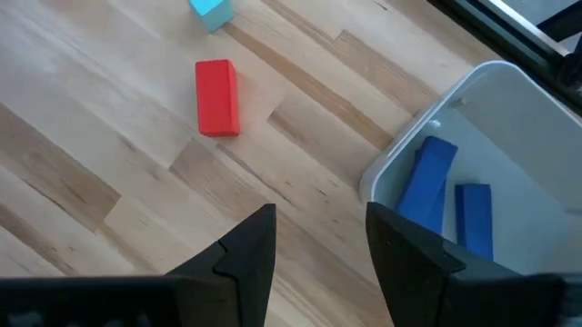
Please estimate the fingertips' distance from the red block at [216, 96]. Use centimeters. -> 17.3
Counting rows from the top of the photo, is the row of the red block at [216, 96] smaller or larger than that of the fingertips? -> smaller
